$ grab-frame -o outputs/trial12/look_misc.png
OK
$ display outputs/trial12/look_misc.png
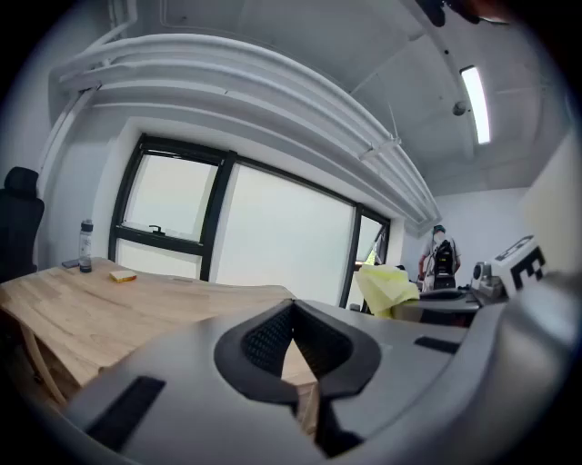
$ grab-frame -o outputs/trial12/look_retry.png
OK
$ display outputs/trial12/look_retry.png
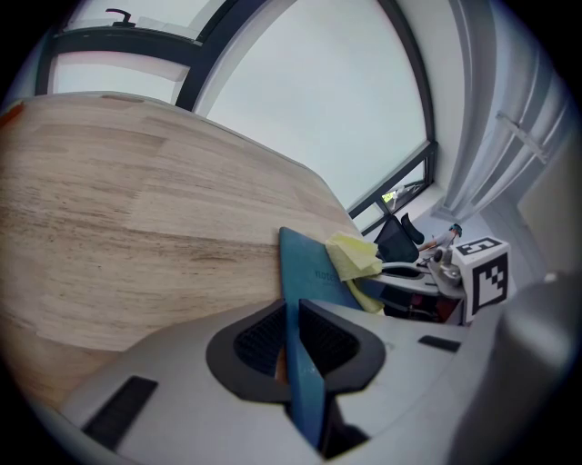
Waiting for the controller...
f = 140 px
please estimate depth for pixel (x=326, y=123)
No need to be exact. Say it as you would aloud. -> six hundred sixty-four millimetres
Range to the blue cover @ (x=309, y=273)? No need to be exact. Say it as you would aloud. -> one hundred forty-one millimetres
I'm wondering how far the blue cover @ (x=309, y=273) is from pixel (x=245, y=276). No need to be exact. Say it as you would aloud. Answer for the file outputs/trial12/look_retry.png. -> sixty-seven millimetres
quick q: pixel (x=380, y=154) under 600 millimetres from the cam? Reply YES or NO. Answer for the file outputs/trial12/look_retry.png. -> NO
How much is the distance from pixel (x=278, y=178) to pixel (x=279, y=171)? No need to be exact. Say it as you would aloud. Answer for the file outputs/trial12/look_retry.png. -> forty-two millimetres
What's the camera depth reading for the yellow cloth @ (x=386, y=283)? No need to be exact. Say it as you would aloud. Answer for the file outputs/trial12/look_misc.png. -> one hundred forty-five millimetres
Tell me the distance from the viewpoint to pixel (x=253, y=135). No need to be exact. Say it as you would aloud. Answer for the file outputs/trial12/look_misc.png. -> nine hundred fourteen millimetres
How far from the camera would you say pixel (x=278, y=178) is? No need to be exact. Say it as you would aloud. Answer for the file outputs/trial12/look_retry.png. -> two hundred sixty-four millimetres
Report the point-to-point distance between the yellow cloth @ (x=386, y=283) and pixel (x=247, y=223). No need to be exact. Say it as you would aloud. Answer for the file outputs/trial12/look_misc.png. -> one thousand two hundred thirty-three millimetres
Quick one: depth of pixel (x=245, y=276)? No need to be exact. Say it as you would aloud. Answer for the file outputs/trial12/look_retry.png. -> one hundred six millimetres
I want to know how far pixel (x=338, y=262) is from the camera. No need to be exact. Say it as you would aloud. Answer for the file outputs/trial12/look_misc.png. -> one thousand seven hundred eleven millimetres
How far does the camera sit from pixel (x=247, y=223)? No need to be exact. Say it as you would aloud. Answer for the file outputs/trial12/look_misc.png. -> one thousand two hundred fifty millimetres
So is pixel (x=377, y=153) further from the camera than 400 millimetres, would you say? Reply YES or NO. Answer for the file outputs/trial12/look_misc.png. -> YES
